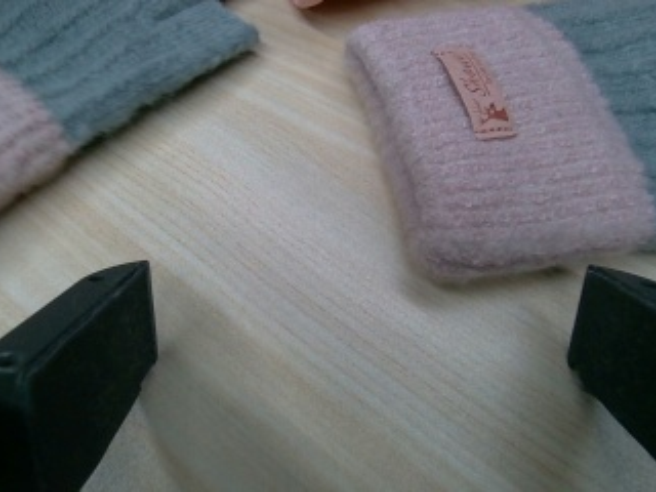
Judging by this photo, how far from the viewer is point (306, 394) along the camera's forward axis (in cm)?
9.6

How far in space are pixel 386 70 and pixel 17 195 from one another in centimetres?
10.2

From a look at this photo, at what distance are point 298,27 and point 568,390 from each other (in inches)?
5.23

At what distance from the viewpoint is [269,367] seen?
0.323 feet

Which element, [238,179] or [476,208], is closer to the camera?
[476,208]

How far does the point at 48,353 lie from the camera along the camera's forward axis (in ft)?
0.19

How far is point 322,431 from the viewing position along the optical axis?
93 mm

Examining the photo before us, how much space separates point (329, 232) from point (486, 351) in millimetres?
47

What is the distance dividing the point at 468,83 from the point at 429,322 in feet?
0.19

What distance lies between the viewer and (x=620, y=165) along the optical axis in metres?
0.10

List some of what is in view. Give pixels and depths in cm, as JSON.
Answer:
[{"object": "labelled cuff", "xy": [501, 134], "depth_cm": 10.0}]

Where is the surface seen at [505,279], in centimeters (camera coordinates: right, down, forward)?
(4.3, 0.8, 10.9)

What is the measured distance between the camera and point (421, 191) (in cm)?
9.8

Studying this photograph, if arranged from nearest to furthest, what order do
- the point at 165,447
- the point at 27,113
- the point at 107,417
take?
the point at 107,417, the point at 165,447, the point at 27,113

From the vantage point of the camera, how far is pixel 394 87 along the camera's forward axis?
109mm

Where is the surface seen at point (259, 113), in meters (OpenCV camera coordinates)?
(-0.021, -0.039, 0.132)

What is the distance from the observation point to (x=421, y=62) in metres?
0.11

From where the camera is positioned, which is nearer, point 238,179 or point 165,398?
point 165,398
